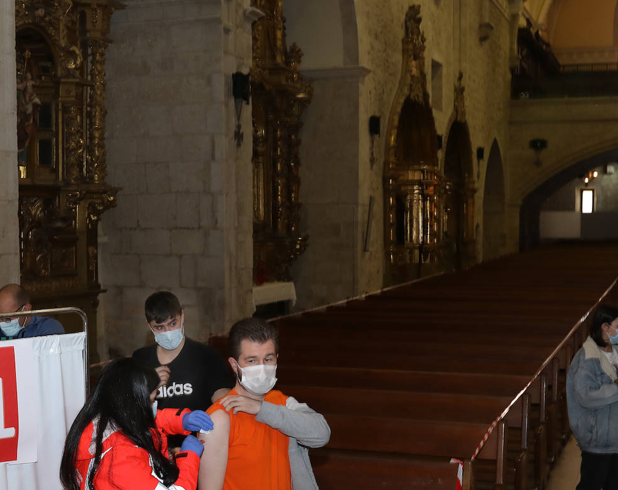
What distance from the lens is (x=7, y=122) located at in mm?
5959

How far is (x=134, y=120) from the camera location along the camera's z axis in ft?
30.0

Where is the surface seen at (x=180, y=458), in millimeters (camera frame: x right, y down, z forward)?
(-362, 604, 2527)

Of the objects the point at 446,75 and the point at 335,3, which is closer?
the point at 335,3

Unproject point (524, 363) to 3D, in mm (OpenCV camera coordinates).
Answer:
(1534, 846, 6304)

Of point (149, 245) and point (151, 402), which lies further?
point (149, 245)

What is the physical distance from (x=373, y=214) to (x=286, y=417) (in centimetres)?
1092

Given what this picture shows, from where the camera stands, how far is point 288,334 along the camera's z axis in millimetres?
7668

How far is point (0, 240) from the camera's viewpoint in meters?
5.95

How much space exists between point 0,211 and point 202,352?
3023 mm

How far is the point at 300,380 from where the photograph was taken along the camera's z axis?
5.78m

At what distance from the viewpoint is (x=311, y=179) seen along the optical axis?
42.5ft

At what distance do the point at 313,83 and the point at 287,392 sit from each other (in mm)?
8121

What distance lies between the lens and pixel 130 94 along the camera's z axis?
30.0ft

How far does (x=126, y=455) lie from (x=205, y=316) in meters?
6.49

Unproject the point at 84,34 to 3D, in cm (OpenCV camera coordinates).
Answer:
(-212, -199, 866)

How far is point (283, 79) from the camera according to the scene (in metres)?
11.8

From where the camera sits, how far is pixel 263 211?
11865mm

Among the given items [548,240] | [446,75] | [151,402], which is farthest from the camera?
[548,240]

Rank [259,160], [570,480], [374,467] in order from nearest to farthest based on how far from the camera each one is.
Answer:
[374,467]
[570,480]
[259,160]

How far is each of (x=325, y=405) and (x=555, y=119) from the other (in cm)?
1979

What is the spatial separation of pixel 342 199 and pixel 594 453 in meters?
8.58
